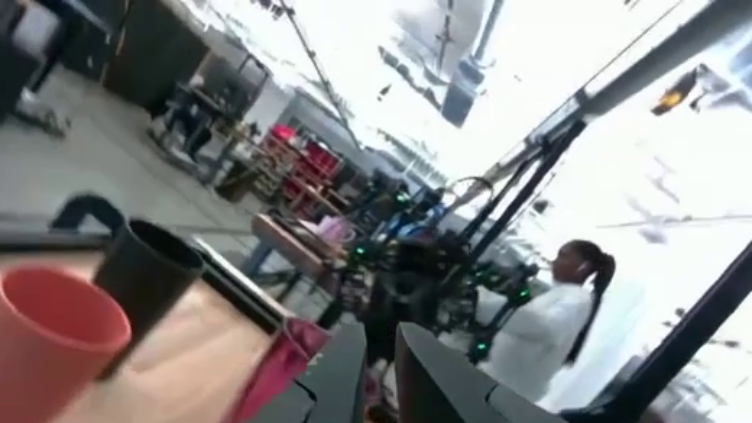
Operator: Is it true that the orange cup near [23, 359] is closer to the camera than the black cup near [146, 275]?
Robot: yes
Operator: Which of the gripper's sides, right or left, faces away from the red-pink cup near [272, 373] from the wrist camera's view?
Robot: right
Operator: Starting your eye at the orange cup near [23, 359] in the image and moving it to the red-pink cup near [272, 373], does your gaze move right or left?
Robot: right
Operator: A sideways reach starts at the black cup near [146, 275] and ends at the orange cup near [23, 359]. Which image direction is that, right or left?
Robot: left
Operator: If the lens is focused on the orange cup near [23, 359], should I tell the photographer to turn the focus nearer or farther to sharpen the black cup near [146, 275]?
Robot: farther
